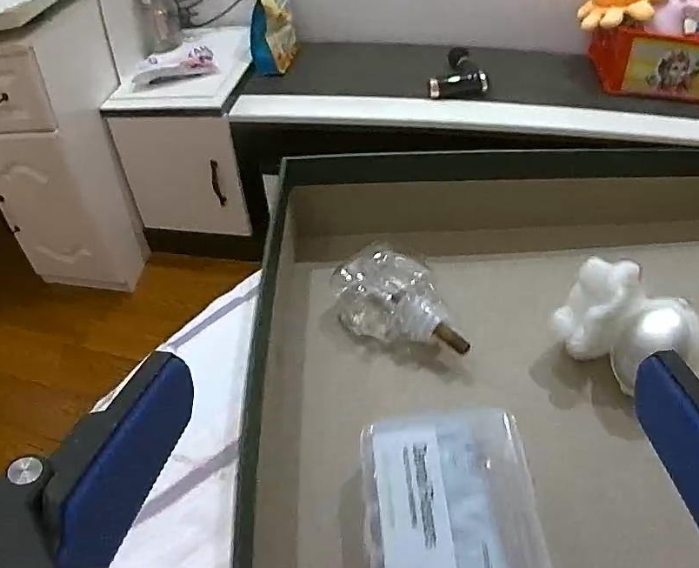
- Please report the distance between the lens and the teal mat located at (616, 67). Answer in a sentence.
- This image doesn't seem to have a teal mat in it.
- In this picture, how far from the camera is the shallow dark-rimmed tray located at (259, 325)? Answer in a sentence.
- Seen from the camera, the shallow dark-rimmed tray located at (259, 325) lies at a depth of 20.9 cm.
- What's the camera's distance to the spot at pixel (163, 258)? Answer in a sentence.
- The distance between the lens and the spot at pixel (163, 258) is 134.2 cm.
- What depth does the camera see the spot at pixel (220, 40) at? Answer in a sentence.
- The spot at pixel (220, 40) sits 116.8 cm from the camera.
